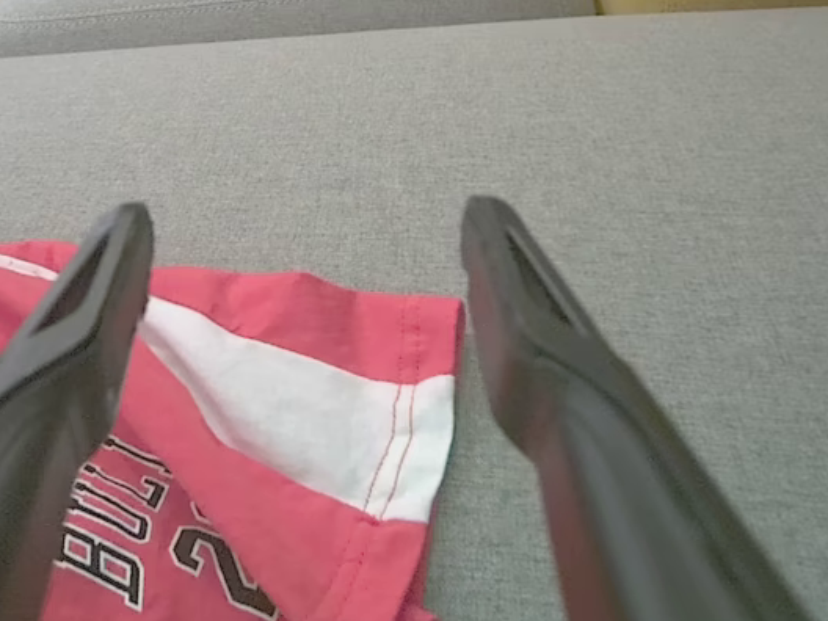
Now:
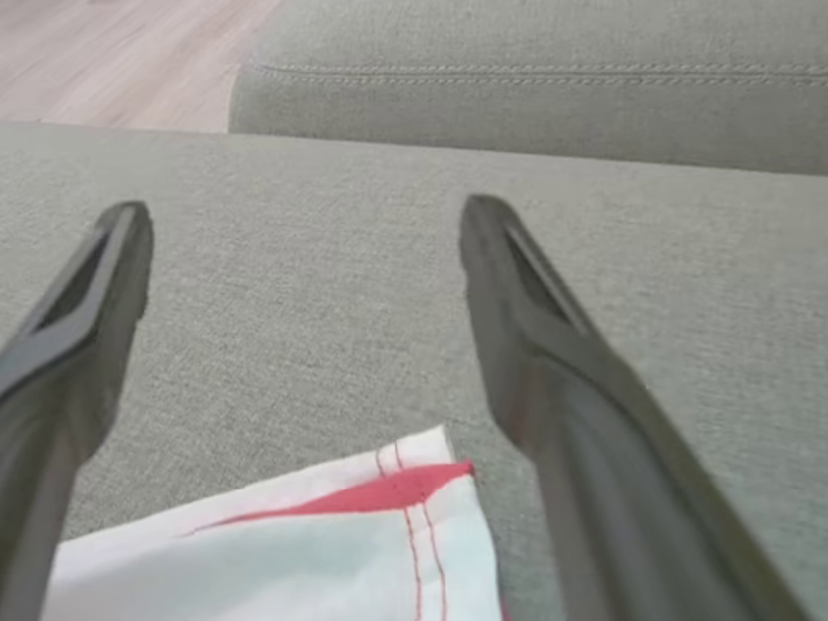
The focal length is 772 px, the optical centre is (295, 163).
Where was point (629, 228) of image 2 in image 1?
[228, 57]
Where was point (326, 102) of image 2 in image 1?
[53, 42]
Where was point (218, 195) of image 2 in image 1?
out of view
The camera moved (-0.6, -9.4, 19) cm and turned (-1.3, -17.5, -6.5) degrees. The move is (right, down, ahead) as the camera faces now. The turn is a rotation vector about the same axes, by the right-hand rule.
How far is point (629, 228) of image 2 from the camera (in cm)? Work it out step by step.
Same point in image 1: (228, 57)
Lens distortion: small
Corrected for the turn = (228, 57) rotated by (1.3, 17.5, 6.5) degrees = (480, 43)
Disparity in y = 43 − 228 = -185 px
Pixels from centre = 43 − 163 = -120 px
Depth = (focal length × move down − pixels from centre × move ahead) / disparity = (772 × (-9.4) − (-120) × 19) / (-185) = (-7256.8 − (-2280)) / (-185) = -4976.8 / (-185) = 26.9 cm
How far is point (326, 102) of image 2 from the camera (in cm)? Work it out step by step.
Same point in image 1: (53, 42)
Lens distortion: small
Corrected for the turn = (53, 42) rotated by (1.3, 17.5, 6.5) degrees = (311, 17)
Disparity in y = 17 − 102 = -85 px
Pixels from centre = 17 − 163 = -146 px
Depth = (focal length × move down − pixels from centre × move ahead) / disparity = (772 × (-9.4) − (-146) × 19) / (-85) = (-7256.8 − (-2774)) / (-85) = -4482.8 / (-85) = 52.7 cm
